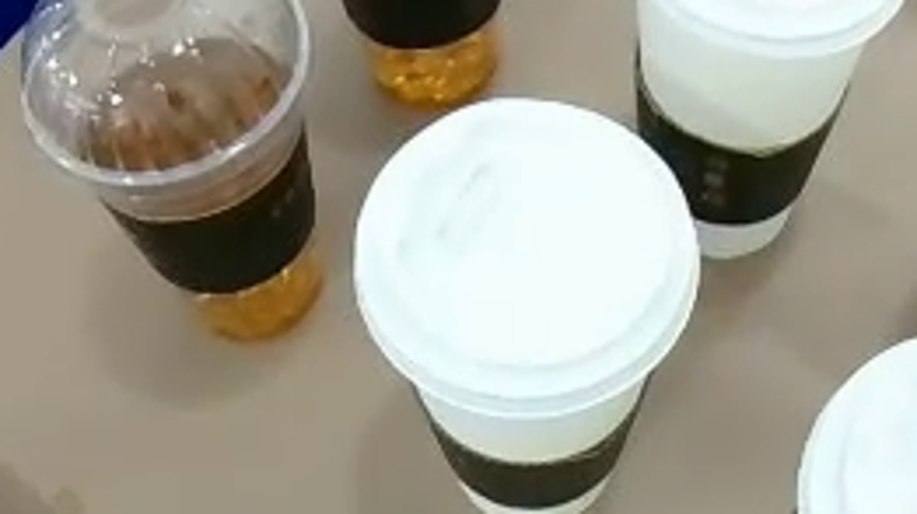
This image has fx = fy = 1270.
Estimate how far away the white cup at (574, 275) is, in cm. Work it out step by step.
True size ≈ 8.5 cm
Endpoints: (404, 381), (684, 208)
Size in pixels = √((684 - 404)² + (381 - 208)²) = 329 px
Depth = focal length · true size / size in pixels = 1270 · 8.5 / 329 = 32.8 cm
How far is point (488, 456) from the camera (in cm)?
38.0
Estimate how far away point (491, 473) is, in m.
0.402
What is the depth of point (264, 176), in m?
0.397
